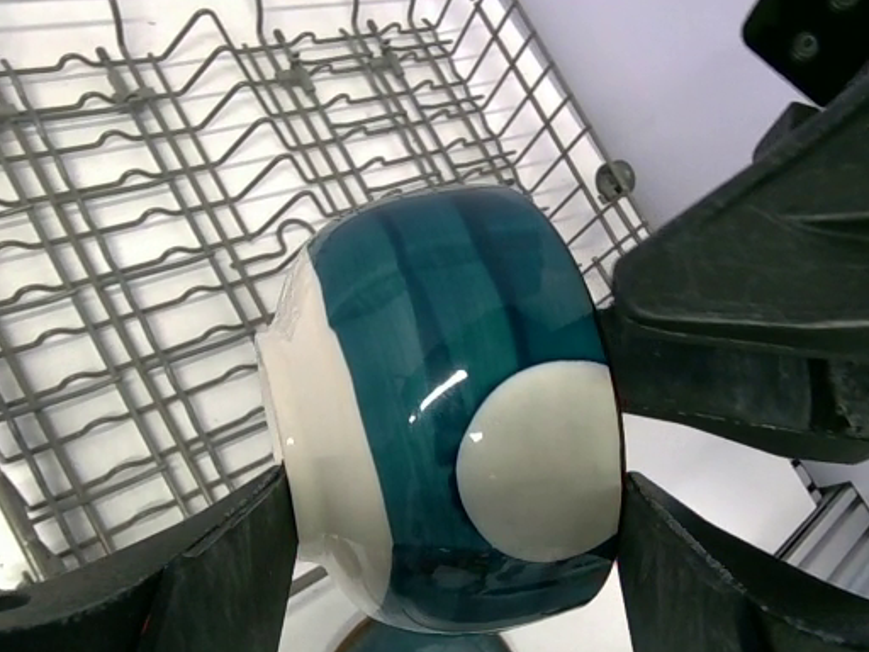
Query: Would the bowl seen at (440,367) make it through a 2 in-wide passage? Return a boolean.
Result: false
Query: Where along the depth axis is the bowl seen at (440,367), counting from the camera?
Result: 0.121 m
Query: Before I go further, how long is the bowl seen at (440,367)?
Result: 0.097 m
